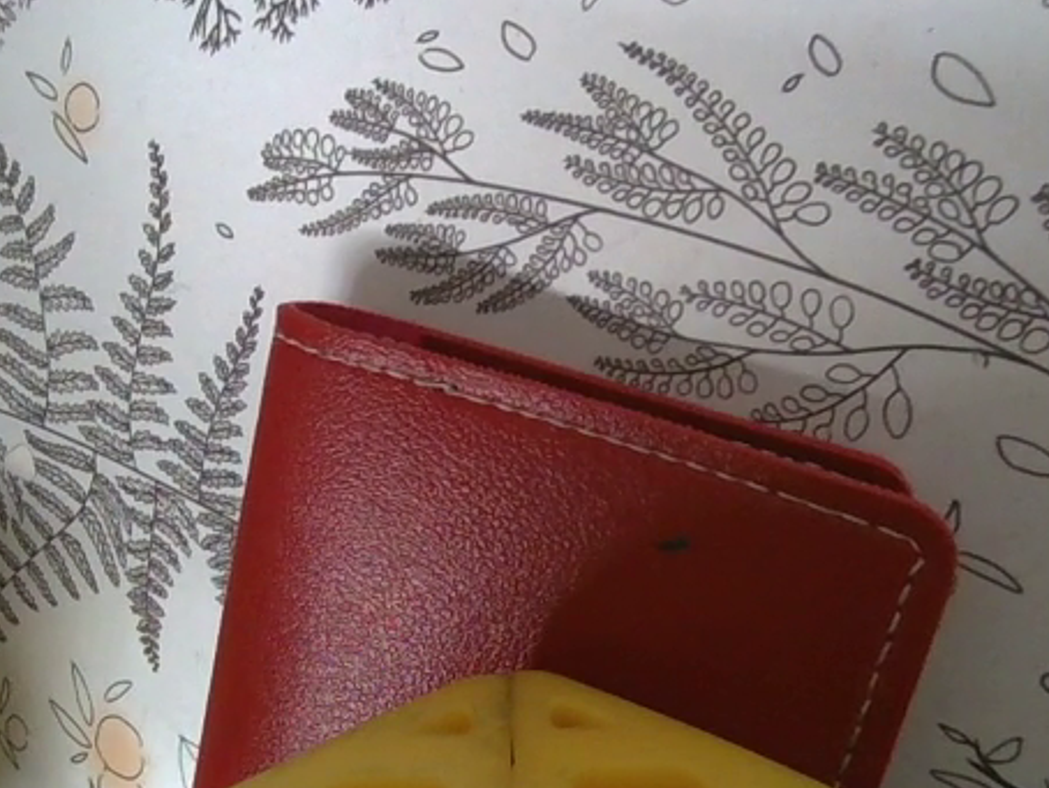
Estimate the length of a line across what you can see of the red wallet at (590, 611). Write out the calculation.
Actual size ≈ 7.4 cm
Edges: (237, 548), (921, 670)
Size in the image = √((921 - 237)² + (670 - 548)²) = 695 px
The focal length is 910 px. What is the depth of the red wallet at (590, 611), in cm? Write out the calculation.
Depth = focal length × actual size / size in the image = 910 × 7.4 / 695 = 9.7 cm
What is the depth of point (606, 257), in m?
0.103
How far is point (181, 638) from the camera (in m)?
0.135
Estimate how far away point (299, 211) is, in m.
0.120
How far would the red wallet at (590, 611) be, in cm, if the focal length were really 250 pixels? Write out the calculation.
Depth = focal length × actual size / size in the image = 250 × 7.4 / 695 = 2.7 cm
